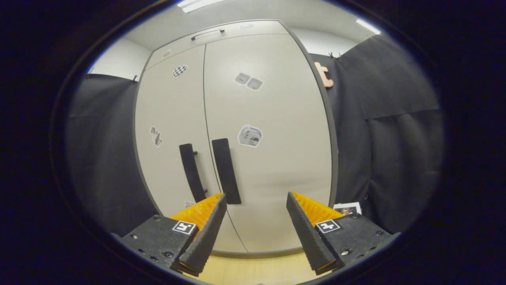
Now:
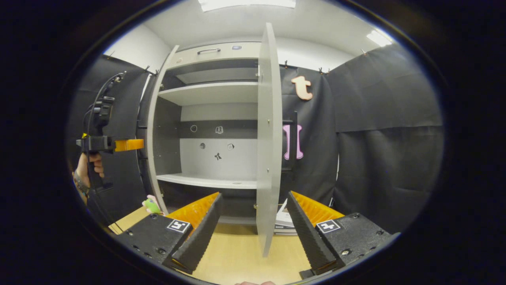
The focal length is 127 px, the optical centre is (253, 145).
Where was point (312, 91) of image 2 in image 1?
[331, 77]
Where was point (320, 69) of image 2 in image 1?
[331, 54]
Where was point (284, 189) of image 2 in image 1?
hidden
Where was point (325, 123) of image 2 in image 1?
[353, 111]
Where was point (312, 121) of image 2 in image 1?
[340, 109]
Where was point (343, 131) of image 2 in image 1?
[372, 117]
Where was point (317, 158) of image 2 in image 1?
[351, 150]
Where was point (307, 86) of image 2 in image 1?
[325, 72]
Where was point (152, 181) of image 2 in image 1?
hidden
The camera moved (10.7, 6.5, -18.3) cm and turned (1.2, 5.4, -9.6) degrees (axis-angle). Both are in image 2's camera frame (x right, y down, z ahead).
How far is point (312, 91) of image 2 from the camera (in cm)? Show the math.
Match in image 1: (331, 77)
Lens distortion: too large to triangulate
Depth by eye ≈ 99.5 cm
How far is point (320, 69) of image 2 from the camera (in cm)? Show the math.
Match in image 1: (331, 54)
Lens distortion: too large to triangulate
Depth by eye ≈ 100.5 cm
